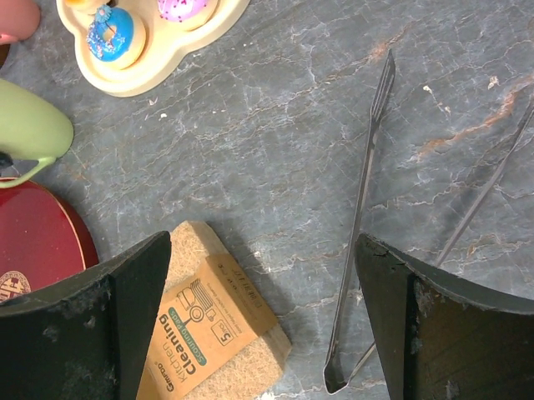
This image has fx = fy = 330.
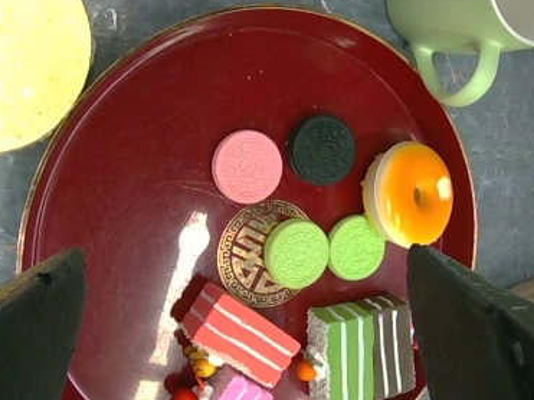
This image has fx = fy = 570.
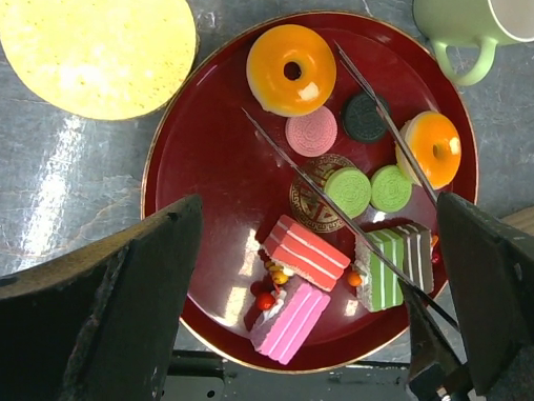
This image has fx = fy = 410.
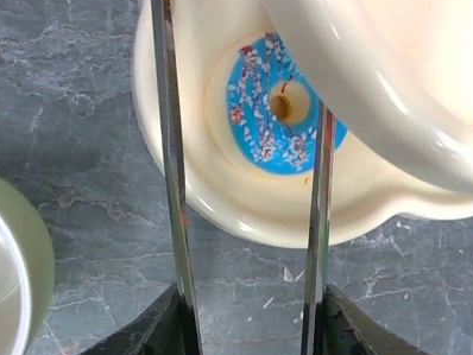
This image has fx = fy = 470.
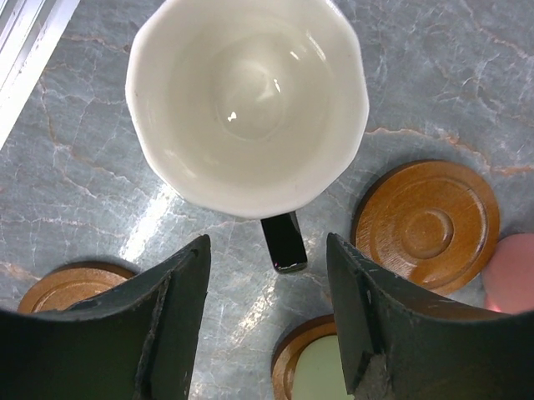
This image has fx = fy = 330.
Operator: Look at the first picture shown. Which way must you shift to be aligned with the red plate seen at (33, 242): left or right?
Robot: Left for the red plate seen at (33, 242).
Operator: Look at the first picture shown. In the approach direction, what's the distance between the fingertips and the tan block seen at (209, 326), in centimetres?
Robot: It's 0.5 centimeters.
